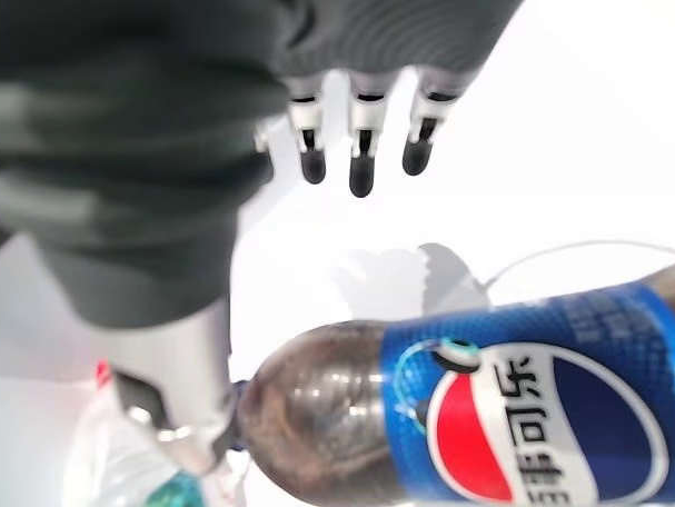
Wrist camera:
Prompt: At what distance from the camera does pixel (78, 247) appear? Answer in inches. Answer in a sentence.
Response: In this image, the depth of pixel (78, 247) is roughly 2.5 in.

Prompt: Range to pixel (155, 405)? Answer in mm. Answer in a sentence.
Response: Seen from the camera, pixel (155, 405) lies at a depth of 100 mm.

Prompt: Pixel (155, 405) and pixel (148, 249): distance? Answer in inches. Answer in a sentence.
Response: The distance separating pixel (155, 405) and pixel (148, 249) is roughly 2.2 in.

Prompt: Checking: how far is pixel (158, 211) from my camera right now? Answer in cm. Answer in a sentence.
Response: Pixel (158, 211) appears at a camera distance of 6.3 cm.

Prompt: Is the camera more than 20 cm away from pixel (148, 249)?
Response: no

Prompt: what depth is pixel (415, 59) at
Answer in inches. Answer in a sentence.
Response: Pixel (415, 59) has a depth from the camera of 3.1 in.

